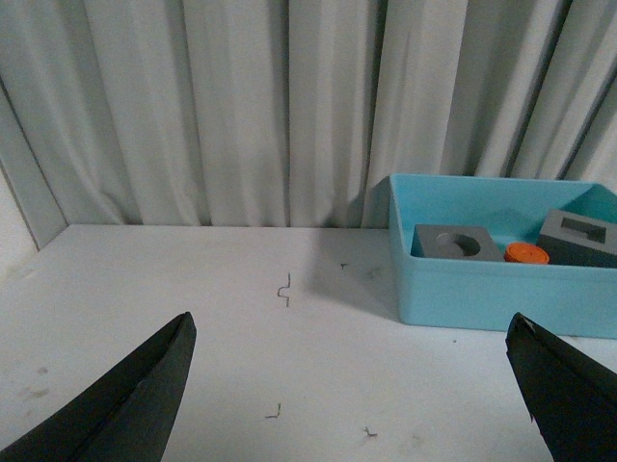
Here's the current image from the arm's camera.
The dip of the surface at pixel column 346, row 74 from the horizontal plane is 88 degrees.
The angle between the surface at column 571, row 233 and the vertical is 84 degrees.
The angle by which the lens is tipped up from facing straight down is 59 degrees.
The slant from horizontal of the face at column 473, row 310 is 84 degrees.
